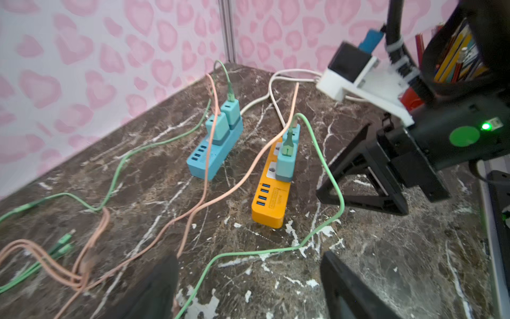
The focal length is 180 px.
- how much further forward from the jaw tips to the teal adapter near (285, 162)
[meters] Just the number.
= 0.166
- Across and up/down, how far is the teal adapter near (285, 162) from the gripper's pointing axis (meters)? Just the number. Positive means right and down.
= (0.053, 0.033)
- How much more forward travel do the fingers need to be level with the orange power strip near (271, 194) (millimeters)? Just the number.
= 159
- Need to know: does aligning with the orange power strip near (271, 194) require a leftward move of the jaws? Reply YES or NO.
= NO
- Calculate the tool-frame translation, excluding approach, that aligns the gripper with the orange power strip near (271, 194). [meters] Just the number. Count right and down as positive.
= (0.034, 0.082)
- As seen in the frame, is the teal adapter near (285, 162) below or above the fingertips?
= above
